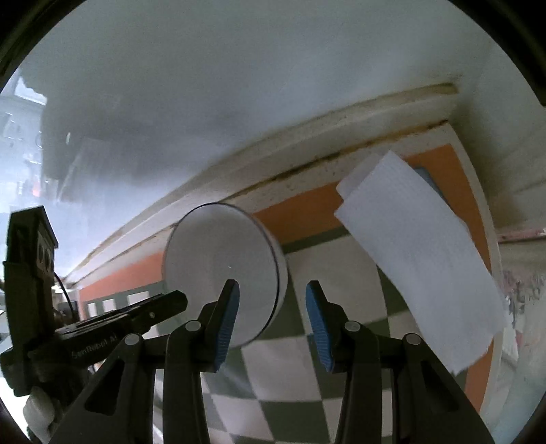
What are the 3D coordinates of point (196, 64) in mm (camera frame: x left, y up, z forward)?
(35, 78, 71)

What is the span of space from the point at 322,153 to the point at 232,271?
11.9 centimetres

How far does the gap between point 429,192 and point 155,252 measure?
30.0cm

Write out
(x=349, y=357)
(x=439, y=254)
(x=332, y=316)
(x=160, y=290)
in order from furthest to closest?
(x=160, y=290)
(x=439, y=254)
(x=332, y=316)
(x=349, y=357)

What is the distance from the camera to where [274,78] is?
0.093 meters

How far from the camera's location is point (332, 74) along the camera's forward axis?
95 millimetres

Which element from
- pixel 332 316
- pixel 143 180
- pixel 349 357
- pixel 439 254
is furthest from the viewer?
pixel 143 180

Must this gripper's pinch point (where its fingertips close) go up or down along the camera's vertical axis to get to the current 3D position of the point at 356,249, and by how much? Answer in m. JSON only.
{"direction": "up", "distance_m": 0.022}

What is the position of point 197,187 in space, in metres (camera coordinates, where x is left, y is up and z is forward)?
(0.067, 0.040, 0.181)

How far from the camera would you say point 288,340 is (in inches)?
6.84

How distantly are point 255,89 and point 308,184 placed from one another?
0.316ft

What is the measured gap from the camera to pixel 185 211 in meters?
0.214

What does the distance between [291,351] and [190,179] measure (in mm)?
181

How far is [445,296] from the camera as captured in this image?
0.361 feet

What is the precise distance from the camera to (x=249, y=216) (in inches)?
5.38

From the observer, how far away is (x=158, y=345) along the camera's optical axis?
6.6 cm

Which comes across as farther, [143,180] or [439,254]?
[143,180]

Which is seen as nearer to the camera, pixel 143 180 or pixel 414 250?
pixel 414 250

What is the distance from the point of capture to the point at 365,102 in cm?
12.1

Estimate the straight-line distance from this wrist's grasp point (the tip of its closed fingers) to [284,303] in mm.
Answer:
56

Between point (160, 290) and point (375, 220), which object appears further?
point (160, 290)

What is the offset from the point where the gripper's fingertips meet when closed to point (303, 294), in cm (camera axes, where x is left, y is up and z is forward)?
(-2.5, -1.7, 4.3)

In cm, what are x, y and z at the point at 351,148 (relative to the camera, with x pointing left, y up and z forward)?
(-6.8, 7.0, 16.2)

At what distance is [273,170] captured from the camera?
7.05 inches

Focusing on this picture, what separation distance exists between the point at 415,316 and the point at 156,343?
0.167m

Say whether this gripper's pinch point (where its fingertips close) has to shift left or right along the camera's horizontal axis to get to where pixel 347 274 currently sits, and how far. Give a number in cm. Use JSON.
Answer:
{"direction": "right", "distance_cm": 5.9}

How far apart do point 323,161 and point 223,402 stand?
0.294 meters
